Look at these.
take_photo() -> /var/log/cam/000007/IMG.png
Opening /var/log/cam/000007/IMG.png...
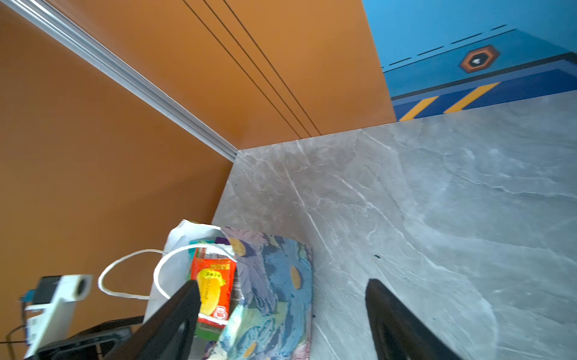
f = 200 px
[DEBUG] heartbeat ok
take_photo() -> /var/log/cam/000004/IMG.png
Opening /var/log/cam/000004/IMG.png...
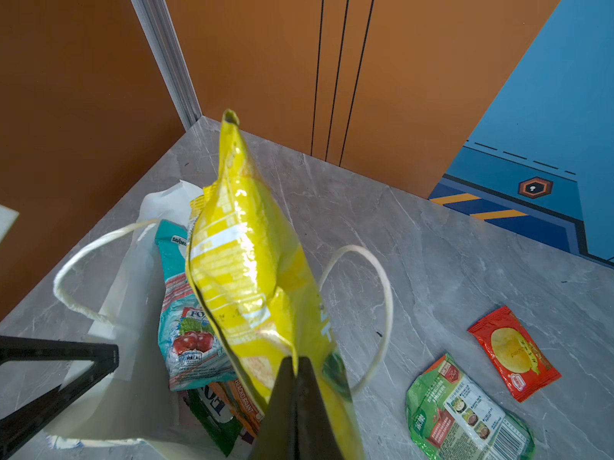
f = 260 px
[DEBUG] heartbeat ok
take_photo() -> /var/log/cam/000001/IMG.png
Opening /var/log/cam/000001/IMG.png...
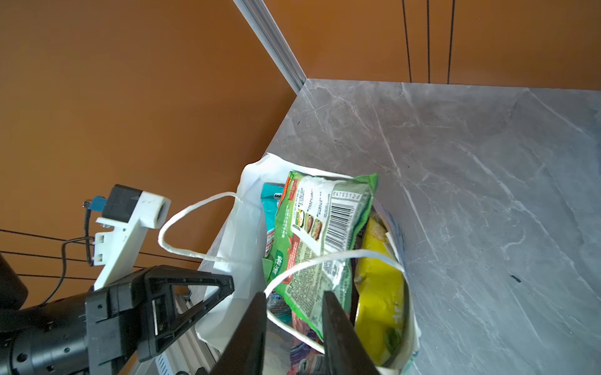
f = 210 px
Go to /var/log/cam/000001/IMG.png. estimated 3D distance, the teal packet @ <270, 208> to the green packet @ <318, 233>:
102 mm
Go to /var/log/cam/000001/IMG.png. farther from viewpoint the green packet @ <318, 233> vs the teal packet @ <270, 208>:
The teal packet
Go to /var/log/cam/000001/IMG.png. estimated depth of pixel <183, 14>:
440 mm
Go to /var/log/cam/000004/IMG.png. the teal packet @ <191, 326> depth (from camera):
229 mm
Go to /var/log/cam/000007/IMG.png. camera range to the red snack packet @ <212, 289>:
299 mm
